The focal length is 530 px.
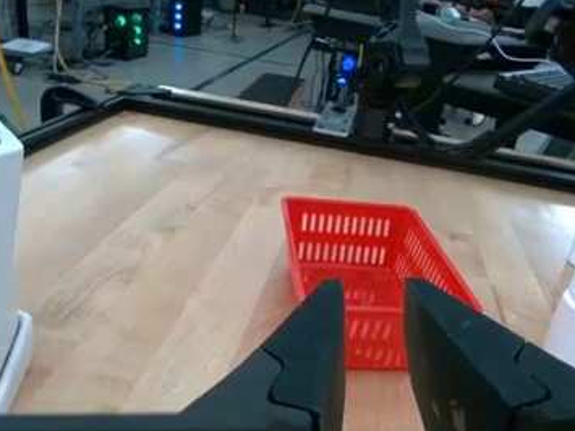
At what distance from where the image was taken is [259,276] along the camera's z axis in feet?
1.368

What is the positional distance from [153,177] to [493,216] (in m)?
0.383

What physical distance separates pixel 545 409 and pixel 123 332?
316 mm

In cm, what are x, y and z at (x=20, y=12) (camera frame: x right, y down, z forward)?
(-177.9, -136.1, 356.6)

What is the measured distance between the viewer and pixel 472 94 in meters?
0.988

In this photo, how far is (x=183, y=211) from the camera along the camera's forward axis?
1.645 feet

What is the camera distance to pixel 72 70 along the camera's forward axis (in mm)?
3464

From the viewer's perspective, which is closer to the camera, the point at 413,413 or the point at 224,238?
the point at 413,413

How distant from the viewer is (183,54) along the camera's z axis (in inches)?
159.09

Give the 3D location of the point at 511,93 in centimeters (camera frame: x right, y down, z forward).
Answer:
(40.8, -22.3, 92.5)

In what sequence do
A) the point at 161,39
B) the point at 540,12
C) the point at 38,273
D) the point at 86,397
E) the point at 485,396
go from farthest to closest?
the point at 161,39
the point at 540,12
the point at 38,273
the point at 86,397
the point at 485,396

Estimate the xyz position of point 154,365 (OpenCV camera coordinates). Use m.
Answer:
(-0.078, 0.088, 0.317)

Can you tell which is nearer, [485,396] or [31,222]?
[485,396]

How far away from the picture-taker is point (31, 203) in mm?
473

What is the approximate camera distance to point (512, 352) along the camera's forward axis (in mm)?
70

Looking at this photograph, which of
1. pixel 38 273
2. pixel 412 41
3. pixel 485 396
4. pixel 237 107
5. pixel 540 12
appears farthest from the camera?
pixel 237 107

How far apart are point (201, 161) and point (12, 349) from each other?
0.363 meters

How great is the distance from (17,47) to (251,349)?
3748mm

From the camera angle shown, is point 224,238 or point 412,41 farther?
point 412,41

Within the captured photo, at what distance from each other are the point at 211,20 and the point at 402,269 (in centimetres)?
437.1

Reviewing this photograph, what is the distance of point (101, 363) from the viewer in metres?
0.312

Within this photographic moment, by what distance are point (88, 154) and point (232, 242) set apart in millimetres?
236

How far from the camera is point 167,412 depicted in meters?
0.287
